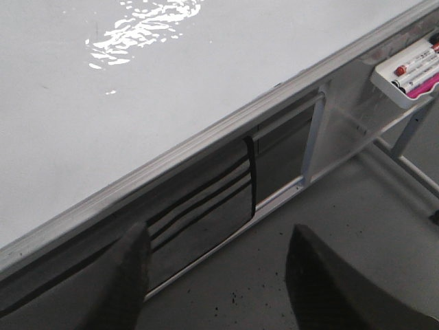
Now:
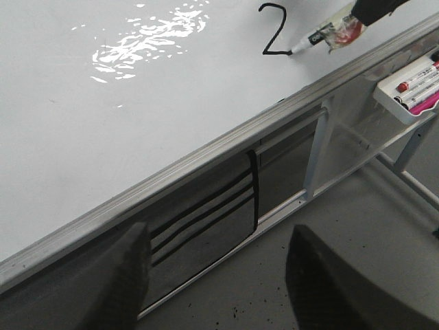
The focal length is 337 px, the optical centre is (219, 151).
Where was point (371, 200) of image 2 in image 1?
[368, 185]
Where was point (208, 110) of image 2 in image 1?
[204, 95]
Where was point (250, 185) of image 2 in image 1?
[248, 172]
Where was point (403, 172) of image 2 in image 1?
[400, 157]
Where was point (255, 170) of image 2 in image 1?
[252, 157]
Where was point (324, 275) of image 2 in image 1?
on the gripper
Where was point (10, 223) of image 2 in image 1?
[6, 212]
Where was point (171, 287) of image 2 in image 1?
[170, 273]
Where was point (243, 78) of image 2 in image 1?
[239, 62]
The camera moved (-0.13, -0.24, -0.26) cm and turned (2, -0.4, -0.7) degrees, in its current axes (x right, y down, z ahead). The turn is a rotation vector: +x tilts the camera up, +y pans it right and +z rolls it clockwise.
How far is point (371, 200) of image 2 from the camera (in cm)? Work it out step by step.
Same point in image 1: (368, 185)
Lens distortion: small
With the camera's turn undone = (368, 185) rotated by (-2, 0.4, 0.7) degrees = (371, 199)
Parallax in y = 199 - 200 = -1 px, too small to triangulate
Depth by eye: about 120.8 cm
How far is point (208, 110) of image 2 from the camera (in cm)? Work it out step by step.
Same point in image 1: (204, 95)
Lens distortion: small
With the camera's turn undone = (204, 95) rotated by (-2, 0.4, 0.7) degrees = (207, 107)
Parallax in y = 107 - 110 = -3 px, too small to triangulate
Depth by eye: about 34.7 cm
